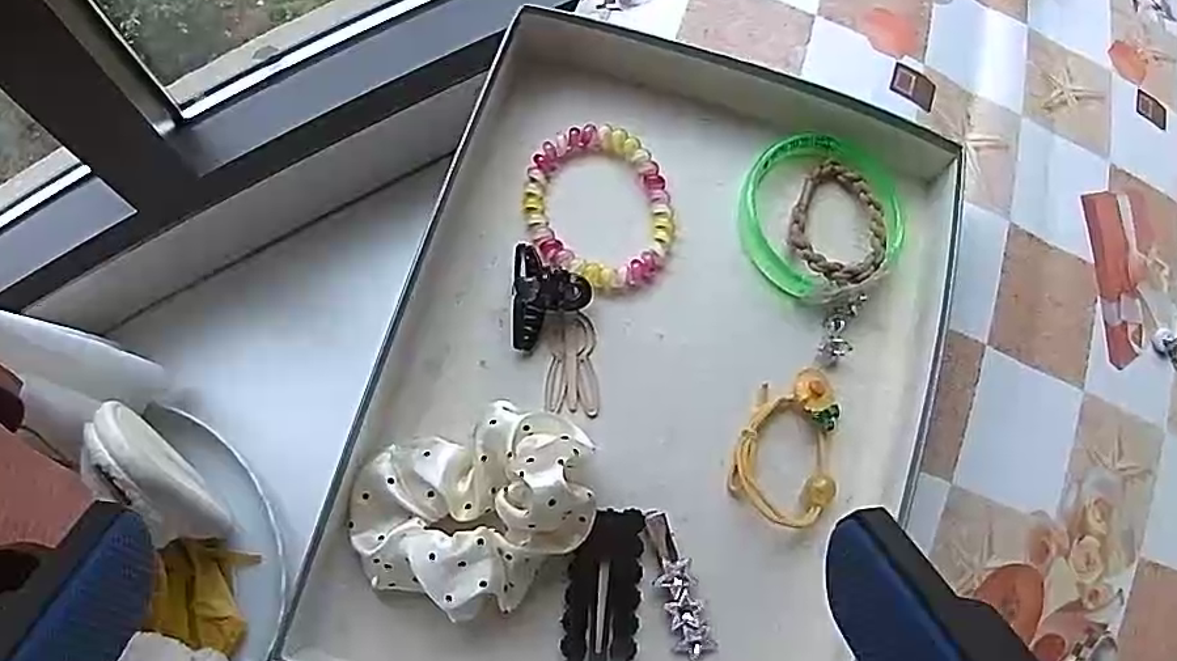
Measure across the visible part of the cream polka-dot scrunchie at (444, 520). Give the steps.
True size ≈ 6.7 cm
Opposite edges: (450, 441), (517, 604)
Size in pixels = √((517 - 450)² + (604 - 441)²) = 176 px
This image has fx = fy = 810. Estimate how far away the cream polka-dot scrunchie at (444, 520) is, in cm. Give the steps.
Distance = focal length · true size / size in pixels = 810 · 6.7 / 176 = 30.8 cm
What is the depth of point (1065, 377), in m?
0.315
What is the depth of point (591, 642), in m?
0.291
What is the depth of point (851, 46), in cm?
36.9
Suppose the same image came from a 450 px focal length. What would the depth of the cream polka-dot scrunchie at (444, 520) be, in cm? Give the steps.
Distance = focal length · true size / size in pixels = 450 · 6.7 / 176 = 17.1 cm
